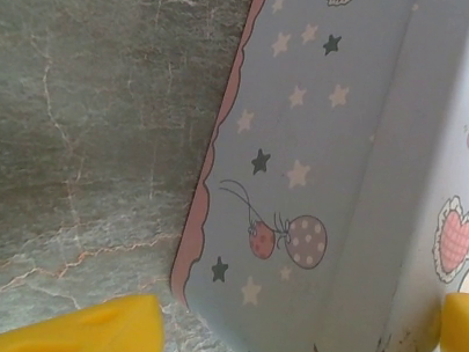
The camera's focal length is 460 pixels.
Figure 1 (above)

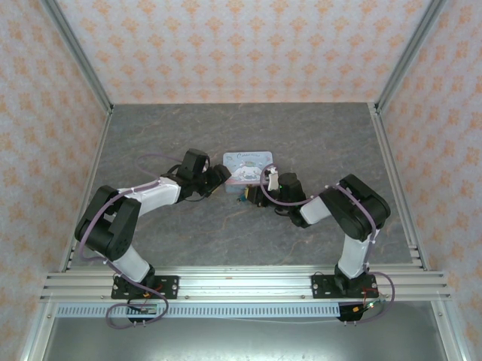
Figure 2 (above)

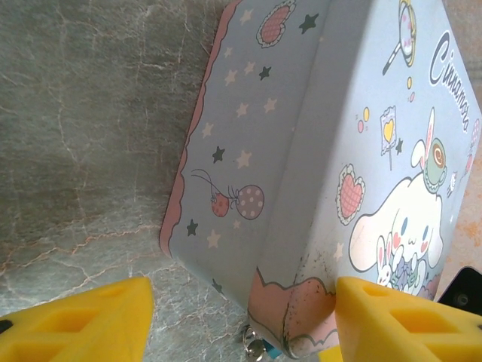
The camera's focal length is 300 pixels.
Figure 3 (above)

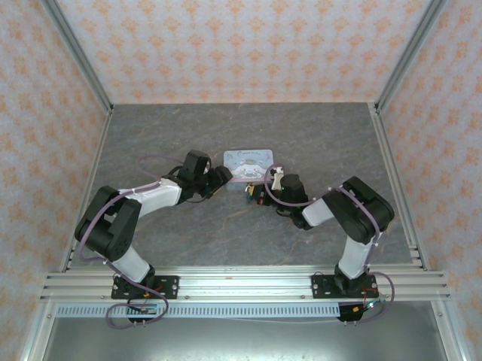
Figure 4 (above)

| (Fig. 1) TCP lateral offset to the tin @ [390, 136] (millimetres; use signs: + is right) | +18 |
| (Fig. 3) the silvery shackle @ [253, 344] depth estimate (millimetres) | 193 |
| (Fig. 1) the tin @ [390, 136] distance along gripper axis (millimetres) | 12 |
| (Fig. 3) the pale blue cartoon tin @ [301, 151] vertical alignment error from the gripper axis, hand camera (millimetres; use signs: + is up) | +43 |
